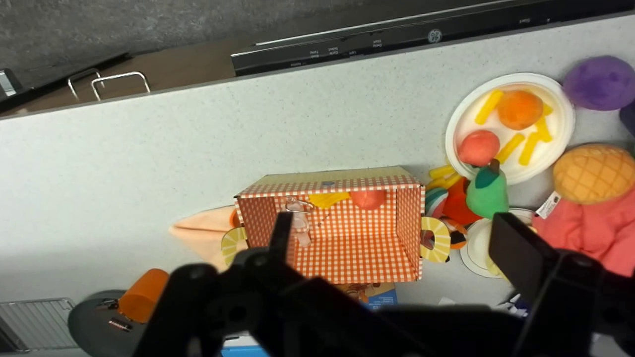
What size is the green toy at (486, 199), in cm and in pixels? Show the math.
Physical size ≈ 7.6 cm
Opposite edges: (484, 167), (488, 218)
Size in pixels = √((488 - 484)² + (218 - 167)²) = 51 px
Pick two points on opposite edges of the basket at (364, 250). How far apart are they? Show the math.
Physical size ≈ 26.1 cm
Opposite edges: (247, 234), (421, 223)
Size in pixels = √((421 - 247)² + (234 - 223)²) = 174 px
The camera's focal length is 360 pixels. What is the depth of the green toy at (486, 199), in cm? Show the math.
Distance from the camera = focal length · physical size / size in pixels = 360 · 7.6 / 51 = 53.6 cm
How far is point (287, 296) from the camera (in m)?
0.092
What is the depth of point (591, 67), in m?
0.452
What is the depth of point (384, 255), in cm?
61.1
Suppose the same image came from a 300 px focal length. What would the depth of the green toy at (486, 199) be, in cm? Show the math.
Distance from the camera = focal length · physical size / size in pixels = 300 · 7.6 / 51 = 44.7 cm
